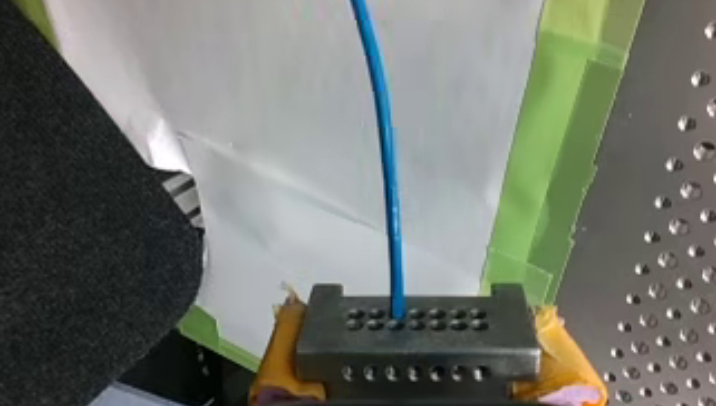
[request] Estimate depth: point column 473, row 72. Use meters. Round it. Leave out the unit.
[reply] 0.33
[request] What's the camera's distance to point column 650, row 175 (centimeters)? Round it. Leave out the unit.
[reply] 30
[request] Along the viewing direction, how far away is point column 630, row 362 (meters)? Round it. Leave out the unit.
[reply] 0.35
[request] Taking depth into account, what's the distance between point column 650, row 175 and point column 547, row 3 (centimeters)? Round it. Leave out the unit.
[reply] 9
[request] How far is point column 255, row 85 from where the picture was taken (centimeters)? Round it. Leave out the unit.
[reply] 44
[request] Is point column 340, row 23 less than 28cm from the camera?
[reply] No.
